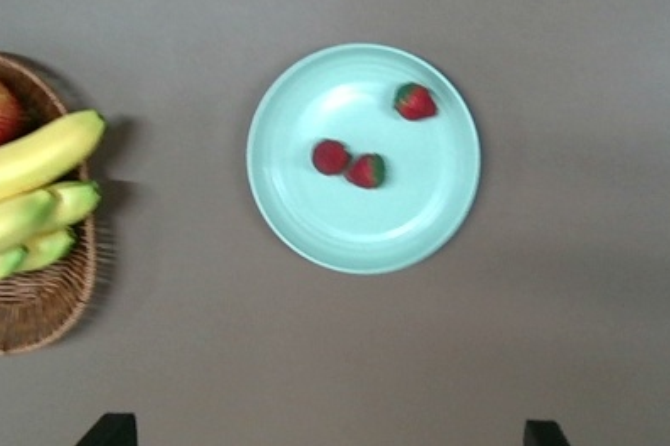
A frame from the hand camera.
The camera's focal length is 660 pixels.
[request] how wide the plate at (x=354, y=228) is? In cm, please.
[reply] 20.0 centimetres
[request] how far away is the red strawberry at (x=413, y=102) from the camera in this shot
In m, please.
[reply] 0.544 metres
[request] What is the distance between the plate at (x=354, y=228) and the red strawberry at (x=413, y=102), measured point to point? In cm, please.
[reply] 12.8 centimetres
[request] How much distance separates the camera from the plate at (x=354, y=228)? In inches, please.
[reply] 23.3 inches
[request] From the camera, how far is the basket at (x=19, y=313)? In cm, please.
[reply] 62.0 centimetres
